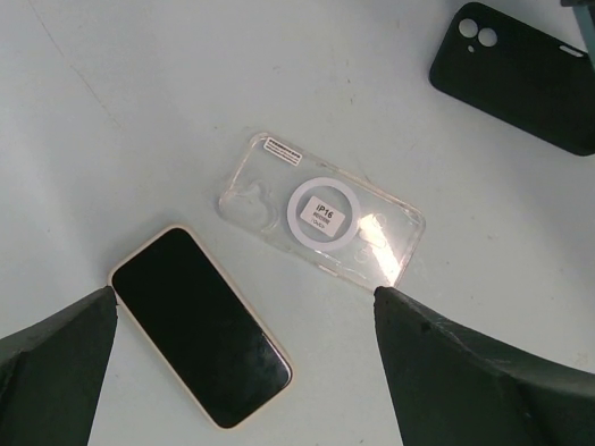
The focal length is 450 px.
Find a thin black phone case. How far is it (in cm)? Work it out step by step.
Position in the image: (531, 81)
Opposite edges: (510, 123), (551, 36)
Size in the image = sqrt((551 - 510)^2 + (123 - 36)^2) = 96 px
Physical size: about 7.9 cm
Depth = focal length * physical size / size in the image = 450 * 7.9 / 96 = 37.0 cm
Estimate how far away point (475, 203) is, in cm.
35.3
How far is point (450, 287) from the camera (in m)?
0.35
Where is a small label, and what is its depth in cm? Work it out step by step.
Position in the image: (319, 215)
Opposite edges: (306, 206), (338, 226)
Size in the image = sqrt((338 - 306)^2 + (226 - 206)^2) = 38 px
Physical size: about 2.9 cm
Depth = focal length * physical size / size in the image = 450 * 2.9 / 38 = 34.3 cm
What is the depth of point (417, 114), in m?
0.35
